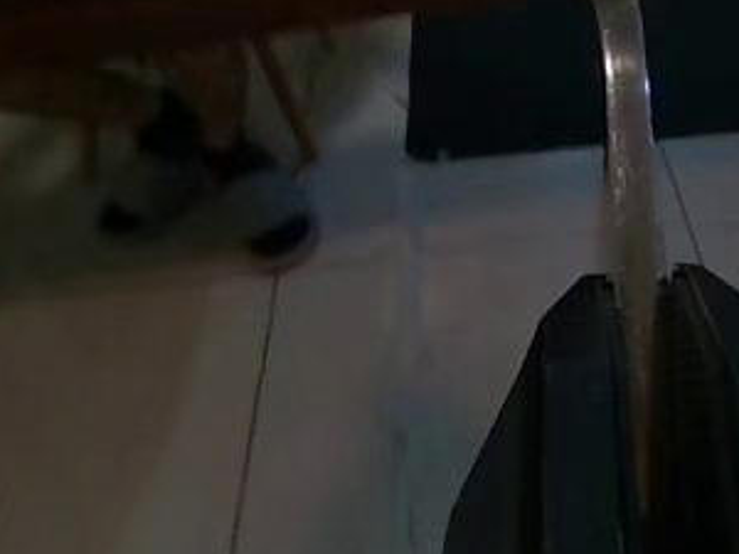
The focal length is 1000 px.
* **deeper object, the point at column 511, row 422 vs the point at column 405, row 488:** point at column 405, row 488
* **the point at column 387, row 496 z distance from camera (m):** 1.03
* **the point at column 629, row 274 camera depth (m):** 0.10
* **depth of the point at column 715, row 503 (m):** 0.07
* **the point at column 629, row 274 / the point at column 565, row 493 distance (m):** 0.04
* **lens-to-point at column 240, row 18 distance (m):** 0.52
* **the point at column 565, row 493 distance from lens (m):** 0.07
